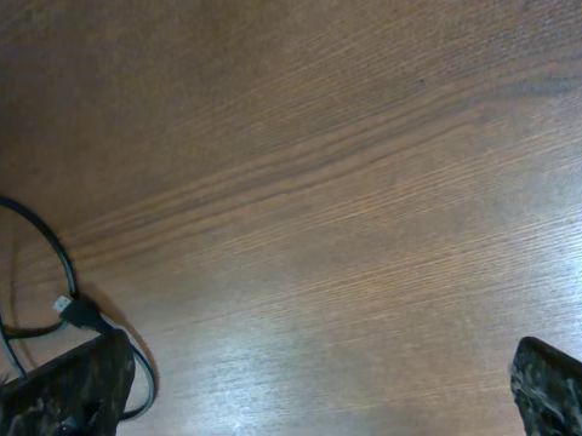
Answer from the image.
> Which one is deeper in the image, the surface at <157, 205> or the surface at <187, 380>?
The surface at <187, 380>
> Need depth of the surface at <252, 41> from the camera. (Unit: m)
Approx. 0.238m
> From where the camera sits, does the surface at <144, 409> lie nearer than the surface at <62, 22>? Yes or no?
No
